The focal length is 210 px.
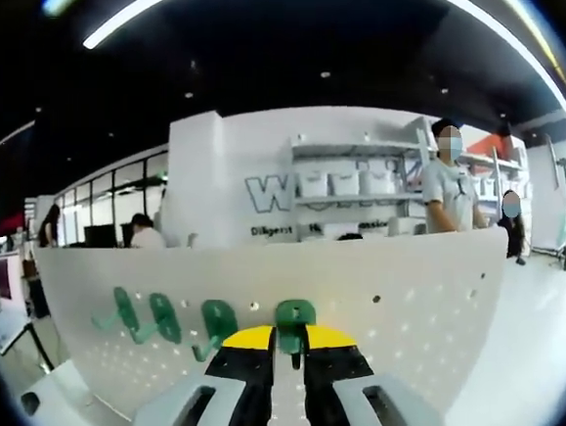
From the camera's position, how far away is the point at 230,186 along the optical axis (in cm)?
270.4

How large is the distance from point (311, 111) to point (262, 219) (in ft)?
5.328

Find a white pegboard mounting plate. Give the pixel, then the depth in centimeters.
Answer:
[412,290], 11.1 centimeters

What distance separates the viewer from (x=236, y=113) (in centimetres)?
264.8

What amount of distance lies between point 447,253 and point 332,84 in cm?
260.4

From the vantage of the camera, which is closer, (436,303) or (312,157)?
(436,303)

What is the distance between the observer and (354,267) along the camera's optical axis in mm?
115

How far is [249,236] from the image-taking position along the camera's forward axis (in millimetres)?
2679

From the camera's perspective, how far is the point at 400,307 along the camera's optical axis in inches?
4.38

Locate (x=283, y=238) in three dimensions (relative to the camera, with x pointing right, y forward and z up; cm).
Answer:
(0.0, 263.7, -32.5)

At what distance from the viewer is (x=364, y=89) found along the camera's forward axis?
7.054 feet

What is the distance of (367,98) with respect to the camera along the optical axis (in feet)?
7.659

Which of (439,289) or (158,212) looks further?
(158,212)

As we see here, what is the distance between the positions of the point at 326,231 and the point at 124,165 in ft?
13.601

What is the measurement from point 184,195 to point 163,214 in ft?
1.218

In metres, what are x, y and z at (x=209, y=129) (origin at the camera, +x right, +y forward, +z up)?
(-0.961, 2.459, 1.105)

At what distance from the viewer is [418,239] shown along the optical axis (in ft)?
0.363

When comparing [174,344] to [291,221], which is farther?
[291,221]
